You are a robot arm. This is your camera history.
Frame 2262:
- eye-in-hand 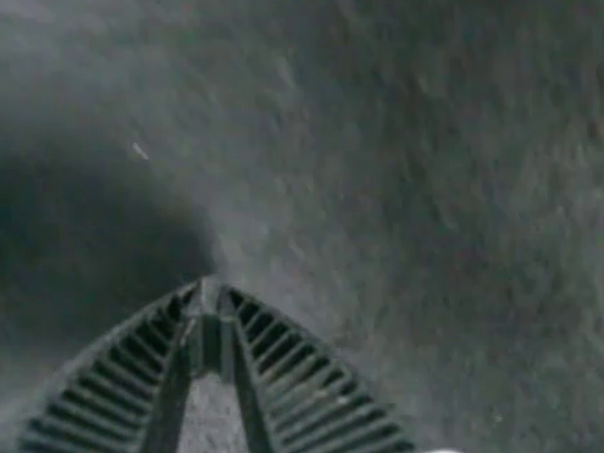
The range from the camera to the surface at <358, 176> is 125 millimeters.
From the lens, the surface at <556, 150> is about 130 millimeters away.
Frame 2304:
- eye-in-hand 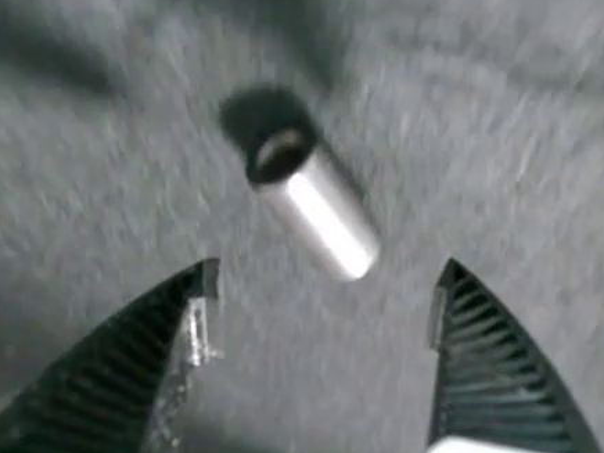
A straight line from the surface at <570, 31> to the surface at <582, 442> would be 69 millimeters long.
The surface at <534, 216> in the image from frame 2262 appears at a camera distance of 131 millimeters.
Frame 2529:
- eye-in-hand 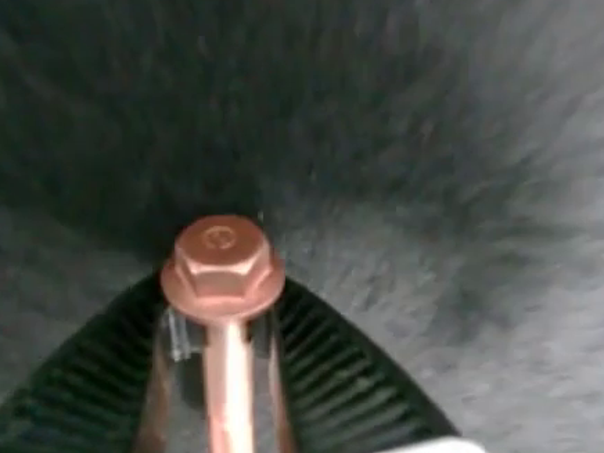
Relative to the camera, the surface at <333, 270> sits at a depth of 115 millimeters.
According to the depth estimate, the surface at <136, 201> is 110 millimeters from the camera.
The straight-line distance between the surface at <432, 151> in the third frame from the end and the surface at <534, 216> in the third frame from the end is 25 millimeters.
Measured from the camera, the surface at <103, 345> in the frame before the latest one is 101 millimeters away.
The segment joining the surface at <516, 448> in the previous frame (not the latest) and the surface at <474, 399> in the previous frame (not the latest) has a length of 9 millimeters.
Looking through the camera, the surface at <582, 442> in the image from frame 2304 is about 84 millimeters away.
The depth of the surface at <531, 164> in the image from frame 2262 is 129 millimeters.
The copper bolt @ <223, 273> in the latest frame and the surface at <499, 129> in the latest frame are 48 millimeters apart.
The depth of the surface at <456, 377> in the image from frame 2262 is 133 millimeters.
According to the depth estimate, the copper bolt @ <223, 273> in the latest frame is 102 millimeters from the camera.
